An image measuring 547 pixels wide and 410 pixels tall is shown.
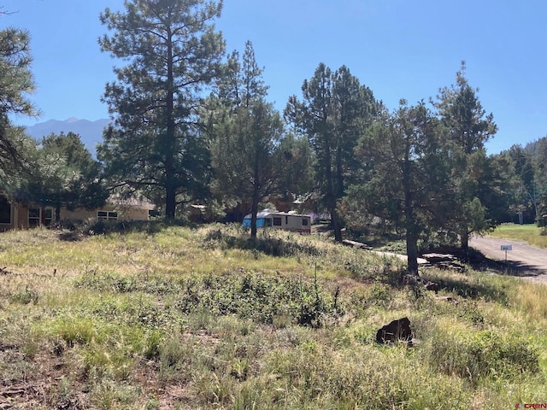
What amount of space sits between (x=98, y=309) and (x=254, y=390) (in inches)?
123

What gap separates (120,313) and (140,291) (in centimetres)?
262

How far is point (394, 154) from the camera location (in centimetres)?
1880

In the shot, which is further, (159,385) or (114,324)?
(114,324)

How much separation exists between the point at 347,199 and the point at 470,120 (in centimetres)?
1796

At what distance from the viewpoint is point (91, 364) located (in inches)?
157

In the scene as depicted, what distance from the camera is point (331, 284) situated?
39.0 feet

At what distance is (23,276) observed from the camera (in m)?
8.69

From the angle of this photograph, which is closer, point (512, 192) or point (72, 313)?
point (72, 313)

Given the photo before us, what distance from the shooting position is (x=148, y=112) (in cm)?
2658

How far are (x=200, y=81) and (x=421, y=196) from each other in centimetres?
1555

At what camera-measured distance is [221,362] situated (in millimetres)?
4379

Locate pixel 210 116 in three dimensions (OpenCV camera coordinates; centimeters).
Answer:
(-399, -562, 2620)

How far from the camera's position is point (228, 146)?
21.8 metres

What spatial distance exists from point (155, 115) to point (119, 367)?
24.5 metres

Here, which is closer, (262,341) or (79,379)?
(79,379)

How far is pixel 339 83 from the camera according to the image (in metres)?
34.0

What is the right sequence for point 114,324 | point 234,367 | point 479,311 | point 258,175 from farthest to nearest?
point 258,175
point 479,311
point 114,324
point 234,367

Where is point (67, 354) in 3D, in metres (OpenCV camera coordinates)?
(-2.09, 1.52, 4.18)

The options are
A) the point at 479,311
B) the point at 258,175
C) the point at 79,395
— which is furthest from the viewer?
the point at 258,175

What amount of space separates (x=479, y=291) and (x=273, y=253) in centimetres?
830

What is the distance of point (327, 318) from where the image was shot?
6984 mm

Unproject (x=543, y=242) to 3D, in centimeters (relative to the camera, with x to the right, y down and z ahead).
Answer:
(2577, 355, 3941)
